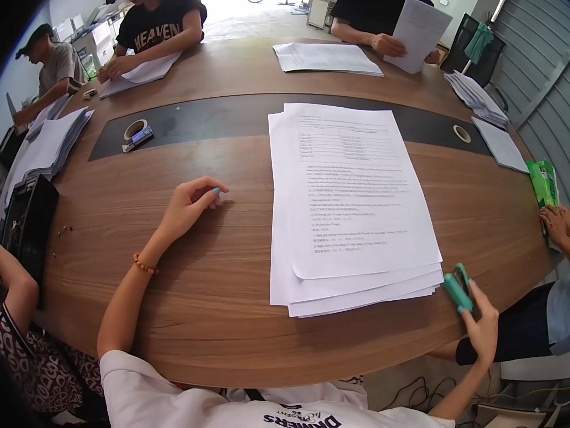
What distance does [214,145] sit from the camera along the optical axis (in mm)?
392

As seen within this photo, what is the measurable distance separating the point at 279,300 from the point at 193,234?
0.179 meters

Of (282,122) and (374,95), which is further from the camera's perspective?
(374,95)

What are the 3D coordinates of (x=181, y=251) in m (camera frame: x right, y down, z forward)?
(-0.162, 0.058, 0.314)

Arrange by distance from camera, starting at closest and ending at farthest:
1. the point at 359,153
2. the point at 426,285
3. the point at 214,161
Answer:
the point at 426,285 < the point at 359,153 < the point at 214,161

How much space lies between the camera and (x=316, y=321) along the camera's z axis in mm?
272

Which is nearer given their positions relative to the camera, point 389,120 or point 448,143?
point 389,120

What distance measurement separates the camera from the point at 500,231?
31.7 centimetres

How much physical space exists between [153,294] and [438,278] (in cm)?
41.6

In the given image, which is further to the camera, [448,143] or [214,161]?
[448,143]

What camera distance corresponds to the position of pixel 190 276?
0.296 metres

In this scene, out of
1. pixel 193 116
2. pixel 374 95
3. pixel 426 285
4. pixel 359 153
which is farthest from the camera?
pixel 374 95

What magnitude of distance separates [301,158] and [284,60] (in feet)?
1.455

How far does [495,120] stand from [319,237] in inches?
37.36

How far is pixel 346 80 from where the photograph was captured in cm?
52.4

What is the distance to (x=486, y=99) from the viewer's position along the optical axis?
0.539 m

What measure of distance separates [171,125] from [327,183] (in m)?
0.381

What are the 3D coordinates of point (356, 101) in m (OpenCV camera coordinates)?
(0.171, -0.282, 0.474)

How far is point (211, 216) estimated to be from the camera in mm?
337

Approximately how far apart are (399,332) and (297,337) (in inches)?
6.01

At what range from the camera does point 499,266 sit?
279 mm

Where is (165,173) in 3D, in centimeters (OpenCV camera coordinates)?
(-22.5, -7.5, 36.5)

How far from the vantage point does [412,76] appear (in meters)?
0.613
